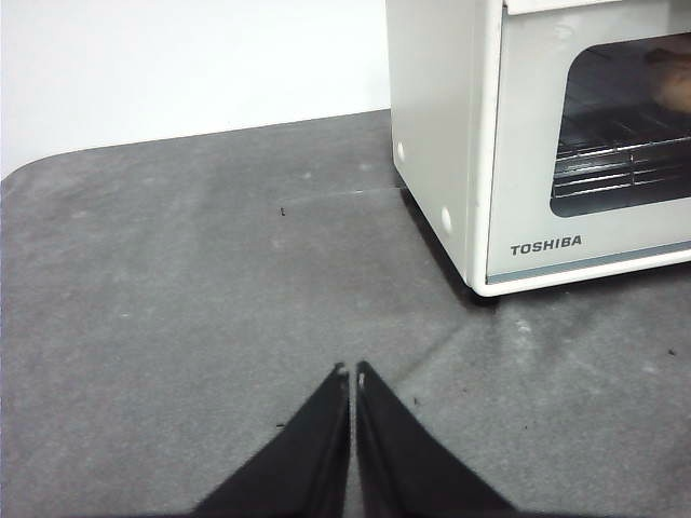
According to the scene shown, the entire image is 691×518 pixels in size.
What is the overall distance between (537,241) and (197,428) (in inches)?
8.26

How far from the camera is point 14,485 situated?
0.792 ft

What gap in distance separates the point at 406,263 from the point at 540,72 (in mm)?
178

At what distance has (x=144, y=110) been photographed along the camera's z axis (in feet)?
2.151

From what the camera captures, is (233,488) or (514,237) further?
(514,237)

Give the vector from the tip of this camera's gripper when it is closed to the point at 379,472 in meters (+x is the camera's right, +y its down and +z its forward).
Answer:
(0.004, 0.006, -0.057)

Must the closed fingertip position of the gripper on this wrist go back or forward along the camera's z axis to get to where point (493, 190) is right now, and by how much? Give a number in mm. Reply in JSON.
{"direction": "forward", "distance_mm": 117}

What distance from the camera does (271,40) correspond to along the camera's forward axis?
63.3 cm

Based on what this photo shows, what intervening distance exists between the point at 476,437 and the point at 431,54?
211mm

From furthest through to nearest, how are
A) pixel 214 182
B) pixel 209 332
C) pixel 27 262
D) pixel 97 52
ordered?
pixel 97 52 → pixel 214 182 → pixel 27 262 → pixel 209 332

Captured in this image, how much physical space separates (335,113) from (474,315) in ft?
1.523

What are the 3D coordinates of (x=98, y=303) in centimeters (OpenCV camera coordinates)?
(-18.8, 3.3, 36.5)

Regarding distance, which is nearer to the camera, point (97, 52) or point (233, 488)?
point (233, 488)

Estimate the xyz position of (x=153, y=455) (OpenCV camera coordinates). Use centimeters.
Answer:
(-10.1, 9.9, 24.8)

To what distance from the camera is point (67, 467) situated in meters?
0.247

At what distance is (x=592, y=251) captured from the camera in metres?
0.284

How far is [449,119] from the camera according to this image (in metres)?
0.270

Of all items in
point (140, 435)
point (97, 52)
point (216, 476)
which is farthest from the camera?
point (97, 52)

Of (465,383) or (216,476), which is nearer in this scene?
(216,476)

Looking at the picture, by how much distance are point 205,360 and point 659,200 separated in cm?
27.8

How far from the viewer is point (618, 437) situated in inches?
9.11

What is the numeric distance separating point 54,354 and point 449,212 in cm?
27.0

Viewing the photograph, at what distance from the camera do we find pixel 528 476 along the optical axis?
8.66 inches

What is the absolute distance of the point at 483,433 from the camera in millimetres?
241

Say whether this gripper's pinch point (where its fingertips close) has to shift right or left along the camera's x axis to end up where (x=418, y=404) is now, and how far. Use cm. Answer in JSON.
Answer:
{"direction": "right", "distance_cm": 3.4}

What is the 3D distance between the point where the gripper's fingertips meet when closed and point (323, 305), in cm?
20.5

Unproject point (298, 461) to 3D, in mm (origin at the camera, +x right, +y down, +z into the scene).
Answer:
(-9, 31, 76)
